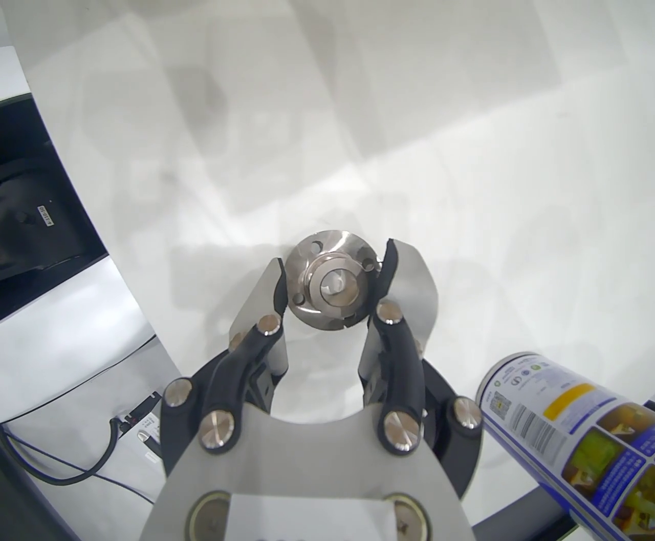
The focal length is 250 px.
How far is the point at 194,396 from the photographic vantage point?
2.64 inches

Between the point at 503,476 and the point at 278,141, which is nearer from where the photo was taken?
the point at 278,141

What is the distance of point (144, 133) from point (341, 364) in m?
0.17

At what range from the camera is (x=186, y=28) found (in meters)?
0.12

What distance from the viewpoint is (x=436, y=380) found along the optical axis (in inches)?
2.74

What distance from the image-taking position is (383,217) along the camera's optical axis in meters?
0.14

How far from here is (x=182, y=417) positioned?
6.3 centimetres

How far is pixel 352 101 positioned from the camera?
0.436 feet

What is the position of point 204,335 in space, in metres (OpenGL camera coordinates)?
(-0.062, -0.041, -0.139)

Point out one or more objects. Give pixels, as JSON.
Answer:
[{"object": "round metal flange", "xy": [329, 286]}]

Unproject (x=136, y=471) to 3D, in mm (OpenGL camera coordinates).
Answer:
(-551, -649, -724)

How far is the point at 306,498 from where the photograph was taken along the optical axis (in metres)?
0.05

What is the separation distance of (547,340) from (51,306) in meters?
0.59

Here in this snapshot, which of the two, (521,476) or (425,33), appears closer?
(425,33)

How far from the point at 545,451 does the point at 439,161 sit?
6.41 inches

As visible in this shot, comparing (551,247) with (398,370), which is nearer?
(398,370)

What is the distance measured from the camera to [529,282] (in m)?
0.15

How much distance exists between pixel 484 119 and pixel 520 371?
158mm
